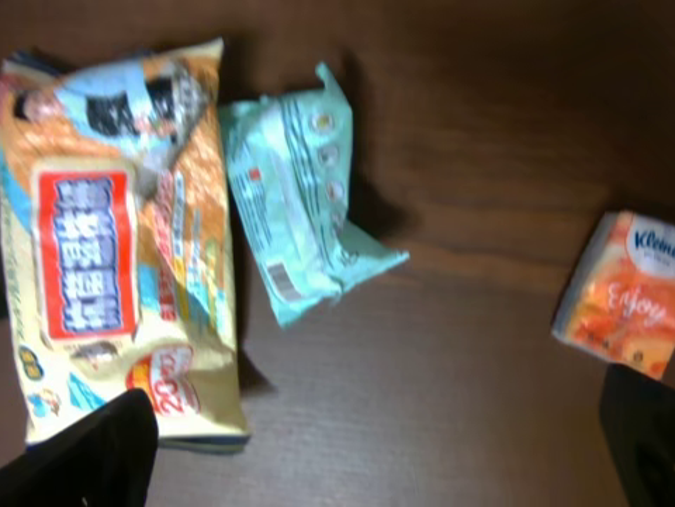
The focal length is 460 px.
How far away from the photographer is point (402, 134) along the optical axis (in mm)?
254

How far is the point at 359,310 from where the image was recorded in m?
0.261

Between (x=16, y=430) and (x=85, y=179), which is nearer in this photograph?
(x=85, y=179)

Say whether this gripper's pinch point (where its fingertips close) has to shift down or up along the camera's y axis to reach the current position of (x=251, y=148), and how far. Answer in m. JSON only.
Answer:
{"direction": "up", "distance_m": 0.087}

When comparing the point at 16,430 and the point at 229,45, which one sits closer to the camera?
the point at 229,45

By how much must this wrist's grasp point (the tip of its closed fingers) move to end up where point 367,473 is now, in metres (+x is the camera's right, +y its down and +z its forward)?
(0.013, 0.094, 0.170)

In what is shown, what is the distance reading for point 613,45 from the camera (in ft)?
0.785

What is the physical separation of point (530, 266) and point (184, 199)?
7.46 inches

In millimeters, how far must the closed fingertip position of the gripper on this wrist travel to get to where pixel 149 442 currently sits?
45

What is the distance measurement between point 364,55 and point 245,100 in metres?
0.072

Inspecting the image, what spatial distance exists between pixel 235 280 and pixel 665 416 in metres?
0.227

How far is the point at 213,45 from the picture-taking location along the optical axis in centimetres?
22.2

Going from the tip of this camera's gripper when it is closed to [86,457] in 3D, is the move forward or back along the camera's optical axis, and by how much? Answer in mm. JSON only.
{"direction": "back", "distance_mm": 18}

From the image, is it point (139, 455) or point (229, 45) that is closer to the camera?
point (139, 455)

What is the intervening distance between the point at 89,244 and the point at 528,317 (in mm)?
235

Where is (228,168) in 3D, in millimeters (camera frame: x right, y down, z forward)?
(-55, -44, 237)

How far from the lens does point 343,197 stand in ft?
0.721

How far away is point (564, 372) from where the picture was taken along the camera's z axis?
0.250 meters

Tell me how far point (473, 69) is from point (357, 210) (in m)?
0.101

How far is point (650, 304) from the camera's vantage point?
216 millimetres

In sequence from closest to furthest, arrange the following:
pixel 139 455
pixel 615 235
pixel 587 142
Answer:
pixel 139 455
pixel 615 235
pixel 587 142

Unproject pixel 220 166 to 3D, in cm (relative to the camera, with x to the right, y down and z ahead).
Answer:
(-5.9, -4.4, 23.3)

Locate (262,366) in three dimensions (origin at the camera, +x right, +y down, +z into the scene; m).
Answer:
(-0.043, 0.066, 0.269)

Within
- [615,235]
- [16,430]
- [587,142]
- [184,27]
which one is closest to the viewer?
[615,235]

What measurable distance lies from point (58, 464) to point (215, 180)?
7.07 inches

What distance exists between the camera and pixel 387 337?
0.260 metres

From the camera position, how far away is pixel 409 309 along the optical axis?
258mm
